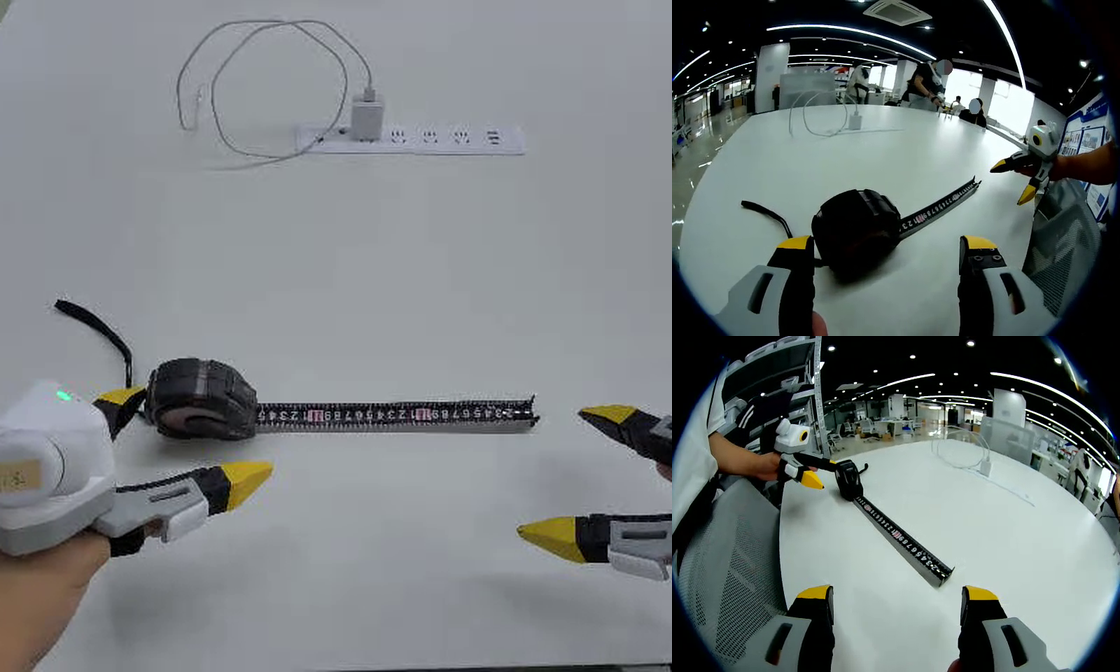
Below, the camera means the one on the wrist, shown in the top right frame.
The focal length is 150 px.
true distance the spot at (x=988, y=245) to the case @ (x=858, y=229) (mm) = 97
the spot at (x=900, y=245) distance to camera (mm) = 177
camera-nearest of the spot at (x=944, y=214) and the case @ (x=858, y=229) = case @ (x=858, y=229)
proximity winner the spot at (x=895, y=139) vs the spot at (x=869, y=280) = spot at (x=869, y=280)
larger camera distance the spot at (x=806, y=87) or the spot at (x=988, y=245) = spot at (x=806, y=87)
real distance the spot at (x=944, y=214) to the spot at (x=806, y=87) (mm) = 1195
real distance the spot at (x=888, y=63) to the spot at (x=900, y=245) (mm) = 7224
